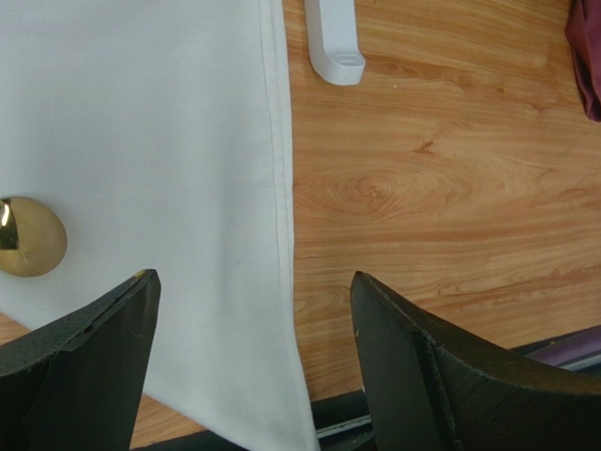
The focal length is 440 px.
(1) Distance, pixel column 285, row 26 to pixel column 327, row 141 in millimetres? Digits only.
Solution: 85
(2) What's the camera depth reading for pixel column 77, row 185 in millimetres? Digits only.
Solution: 239
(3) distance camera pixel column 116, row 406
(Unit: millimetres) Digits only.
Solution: 100
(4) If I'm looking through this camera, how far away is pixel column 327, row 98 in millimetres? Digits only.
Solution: 326
